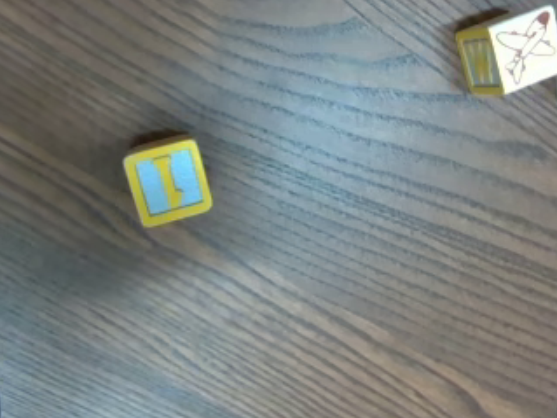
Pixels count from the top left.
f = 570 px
- Looking at the yellow cube at 163,165, how wide is it? Reply in plain English.
- Looks like 1.2 inches.
